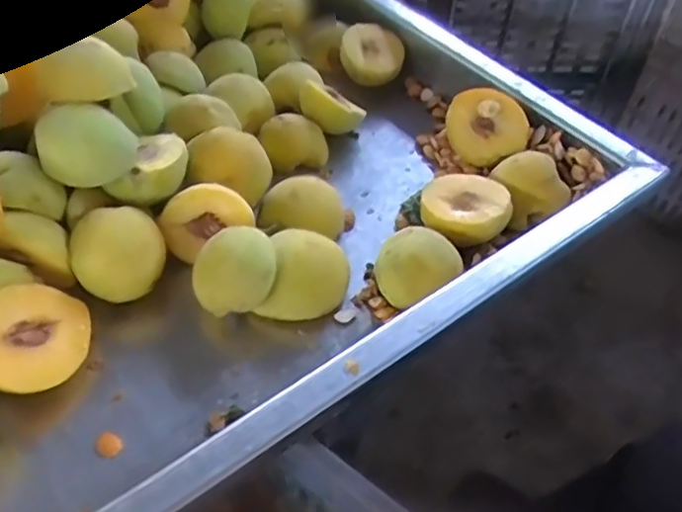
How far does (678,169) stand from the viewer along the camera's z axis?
1.04 meters

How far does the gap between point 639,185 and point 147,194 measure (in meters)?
0.33

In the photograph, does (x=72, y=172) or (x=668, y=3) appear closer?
(x=72, y=172)

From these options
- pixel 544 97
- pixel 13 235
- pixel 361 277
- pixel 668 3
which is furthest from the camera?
pixel 668 3

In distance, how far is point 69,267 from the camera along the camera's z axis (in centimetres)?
40.0

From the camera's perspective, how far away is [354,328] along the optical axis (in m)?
0.42

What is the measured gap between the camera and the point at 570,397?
857 mm

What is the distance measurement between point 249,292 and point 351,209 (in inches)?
5.21

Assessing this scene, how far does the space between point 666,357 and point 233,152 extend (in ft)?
2.40

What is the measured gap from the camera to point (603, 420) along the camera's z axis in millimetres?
847

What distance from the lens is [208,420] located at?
0.37 meters

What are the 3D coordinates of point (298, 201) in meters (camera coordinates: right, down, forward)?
(-0.029, -0.038, 0.460)

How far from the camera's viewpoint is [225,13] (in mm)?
580

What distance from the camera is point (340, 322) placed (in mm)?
423

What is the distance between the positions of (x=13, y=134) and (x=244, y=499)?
334 mm

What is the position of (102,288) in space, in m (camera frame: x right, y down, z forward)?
(-0.146, 0.020, 0.401)

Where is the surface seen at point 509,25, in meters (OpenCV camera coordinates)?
(0.205, -0.281, 0.798)

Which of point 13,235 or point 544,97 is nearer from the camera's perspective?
point 13,235

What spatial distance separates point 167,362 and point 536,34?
63.4 centimetres

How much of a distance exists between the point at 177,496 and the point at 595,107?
82.0 cm

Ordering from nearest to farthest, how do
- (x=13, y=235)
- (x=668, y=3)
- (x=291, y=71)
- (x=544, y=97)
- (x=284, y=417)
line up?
(x=284, y=417) < (x=13, y=235) < (x=544, y=97) < (x=291, y=71) < (x=668, y=3)

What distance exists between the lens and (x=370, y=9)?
606 millimetres

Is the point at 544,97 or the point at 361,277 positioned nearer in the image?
the point at 361,277
